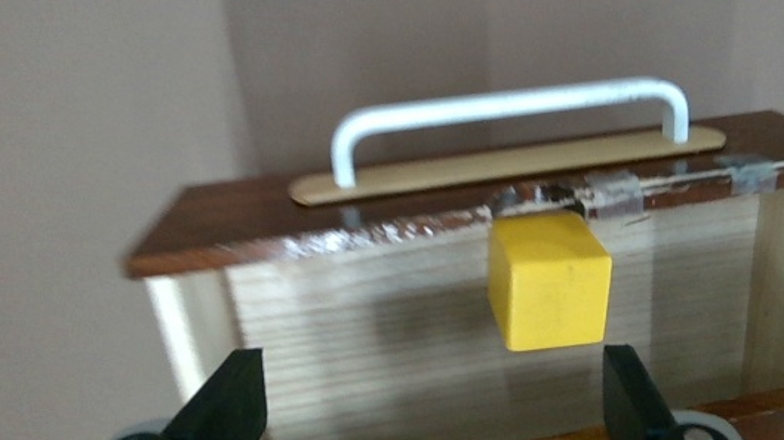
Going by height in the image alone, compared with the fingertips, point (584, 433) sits lower.
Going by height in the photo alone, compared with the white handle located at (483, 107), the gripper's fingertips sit lower.
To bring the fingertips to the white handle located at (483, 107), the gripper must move 2 cm right, 7 cm up and 10 cm forward.
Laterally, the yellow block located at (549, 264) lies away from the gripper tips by 5 cm right.
